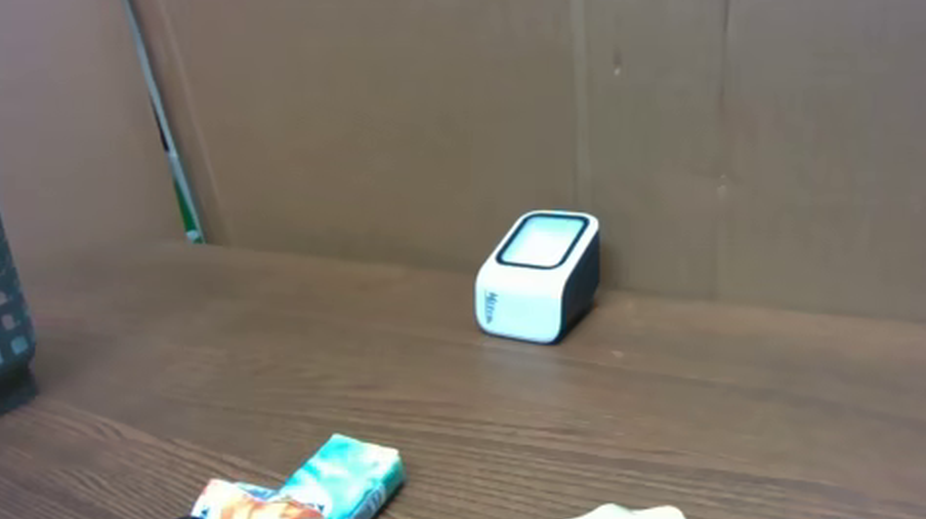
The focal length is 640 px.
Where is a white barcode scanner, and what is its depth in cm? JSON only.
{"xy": [538, 281], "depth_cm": 56.0}
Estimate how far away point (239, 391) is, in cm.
54.4
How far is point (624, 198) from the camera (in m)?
0.639
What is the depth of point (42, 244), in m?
0.925
